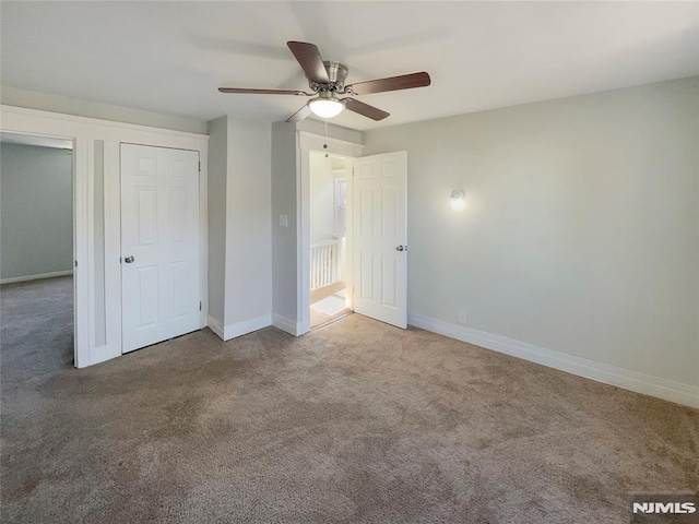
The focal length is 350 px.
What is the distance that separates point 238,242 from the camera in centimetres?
384

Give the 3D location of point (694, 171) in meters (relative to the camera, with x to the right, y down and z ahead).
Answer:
(2.45, -0.64, 2.49)

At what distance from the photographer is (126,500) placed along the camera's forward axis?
176 centimetres

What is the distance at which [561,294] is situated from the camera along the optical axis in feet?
10.3

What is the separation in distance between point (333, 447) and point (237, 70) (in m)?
2.53

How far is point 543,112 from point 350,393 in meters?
2.93

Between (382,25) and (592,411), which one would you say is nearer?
(382,25)

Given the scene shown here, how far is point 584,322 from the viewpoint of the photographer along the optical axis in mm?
3023

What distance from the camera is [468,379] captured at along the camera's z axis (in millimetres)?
3000

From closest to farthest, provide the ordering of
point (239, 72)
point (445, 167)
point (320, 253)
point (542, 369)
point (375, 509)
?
point (375, 509)
point (239, 72)
point (542, 369)
point (445, 167)
point (320, 253)

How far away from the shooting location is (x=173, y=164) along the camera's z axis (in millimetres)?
3670

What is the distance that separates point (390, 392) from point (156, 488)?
165 centimetres

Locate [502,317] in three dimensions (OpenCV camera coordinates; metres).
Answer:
(1.54, 0.55, 3.52)

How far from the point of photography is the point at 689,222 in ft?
8.28

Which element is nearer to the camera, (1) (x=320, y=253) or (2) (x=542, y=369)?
(2) (x=542, y=369)

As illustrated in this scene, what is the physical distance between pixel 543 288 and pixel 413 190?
5.66ft

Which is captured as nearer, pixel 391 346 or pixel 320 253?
pixel 391 346

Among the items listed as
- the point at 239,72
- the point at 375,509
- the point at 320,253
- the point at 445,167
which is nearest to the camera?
the point at 375,509

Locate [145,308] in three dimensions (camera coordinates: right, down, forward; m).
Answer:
(-2.10, 0.48, 3.62)

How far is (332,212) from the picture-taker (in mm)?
6594

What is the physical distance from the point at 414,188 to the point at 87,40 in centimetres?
308

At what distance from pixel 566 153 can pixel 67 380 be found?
15.2ft

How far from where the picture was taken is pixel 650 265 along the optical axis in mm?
2689
